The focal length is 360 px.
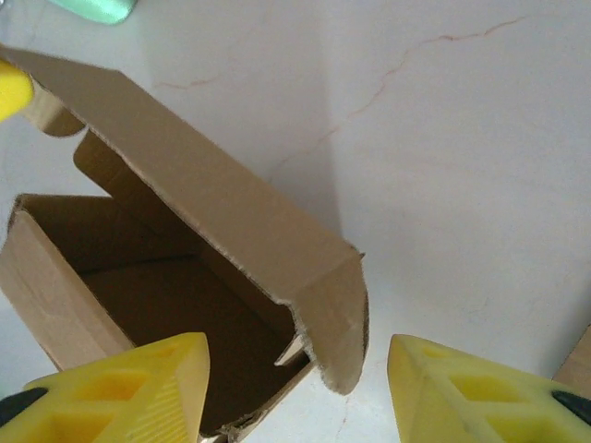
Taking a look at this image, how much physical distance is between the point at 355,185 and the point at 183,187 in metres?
0.174

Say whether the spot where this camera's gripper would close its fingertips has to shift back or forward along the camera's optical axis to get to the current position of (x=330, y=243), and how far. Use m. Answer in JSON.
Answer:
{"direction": "forward", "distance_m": 0.022}

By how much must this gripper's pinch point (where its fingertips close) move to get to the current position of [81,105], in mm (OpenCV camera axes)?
(-75, -74, 32)

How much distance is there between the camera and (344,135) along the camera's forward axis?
0.268 meters

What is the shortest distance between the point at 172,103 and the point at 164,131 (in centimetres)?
22.4

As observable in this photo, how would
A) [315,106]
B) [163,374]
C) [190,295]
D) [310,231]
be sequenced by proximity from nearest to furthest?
[163,374] → [310,231] → [190,295] → [315,106]

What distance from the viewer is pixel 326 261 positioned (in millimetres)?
107

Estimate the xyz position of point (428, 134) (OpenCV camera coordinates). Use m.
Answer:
(0.091, -0.059, 0.245)

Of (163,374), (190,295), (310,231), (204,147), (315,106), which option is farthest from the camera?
(315,106)

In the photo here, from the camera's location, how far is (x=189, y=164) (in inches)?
4.87

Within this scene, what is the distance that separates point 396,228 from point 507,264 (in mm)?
71

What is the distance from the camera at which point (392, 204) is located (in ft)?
0.830

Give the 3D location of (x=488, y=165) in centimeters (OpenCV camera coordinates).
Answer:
(12.4, -3.5, 22.9)

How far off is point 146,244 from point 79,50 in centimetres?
28.4

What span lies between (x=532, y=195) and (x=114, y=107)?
9.06 inches

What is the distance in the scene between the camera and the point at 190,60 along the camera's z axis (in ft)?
1.079

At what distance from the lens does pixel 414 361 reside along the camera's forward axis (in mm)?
76

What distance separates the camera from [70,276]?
16.2cm

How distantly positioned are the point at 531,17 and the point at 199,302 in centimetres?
27.8

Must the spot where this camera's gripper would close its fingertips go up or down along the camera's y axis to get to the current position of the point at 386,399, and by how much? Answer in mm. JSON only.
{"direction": "down", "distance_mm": 91}

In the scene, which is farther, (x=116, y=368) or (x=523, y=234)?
(x=523, y=234)

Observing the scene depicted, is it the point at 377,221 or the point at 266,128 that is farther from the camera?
the point at 266,128

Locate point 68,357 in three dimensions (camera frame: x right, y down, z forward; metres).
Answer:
(-0.104, 0.063, 0.166)

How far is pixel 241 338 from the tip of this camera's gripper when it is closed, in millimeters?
153

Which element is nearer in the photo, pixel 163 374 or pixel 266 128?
pixel 163 374

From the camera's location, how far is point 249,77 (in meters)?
0.303

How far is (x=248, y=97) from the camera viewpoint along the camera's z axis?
0.303 meters
